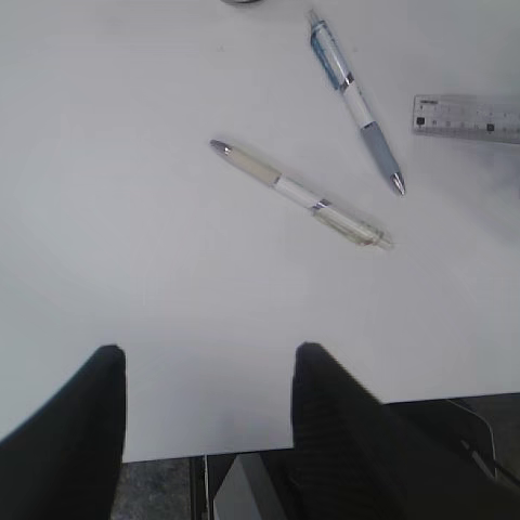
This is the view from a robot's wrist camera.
Image vertical correction to aim the gripper at the blue-grey pen at (323, 43):
up
viewer distance to the ruler at (479, 118):
39.2 cm
lateral correction for the ruler at (479, 118):
20.0 cm right
